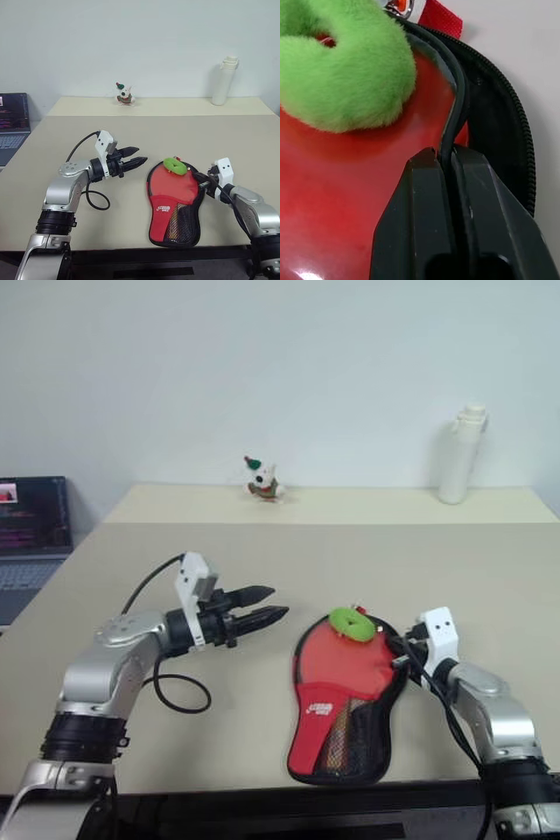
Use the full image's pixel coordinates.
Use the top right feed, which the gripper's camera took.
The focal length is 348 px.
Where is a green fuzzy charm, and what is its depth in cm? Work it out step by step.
Pixel: (329, 52)
Edges: (280, 102), (381, 9)
Size in the image = √((381 - 280)² + (102 - 9)²) = 137 px
Physical size ≈ 4.7 cm
Distance from the camera = focal length × physical size / size in the image = 348 × 4.7 / 137 = 11.9 cm
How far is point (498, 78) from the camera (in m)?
0.126
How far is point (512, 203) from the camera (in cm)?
6.9
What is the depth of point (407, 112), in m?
0.114
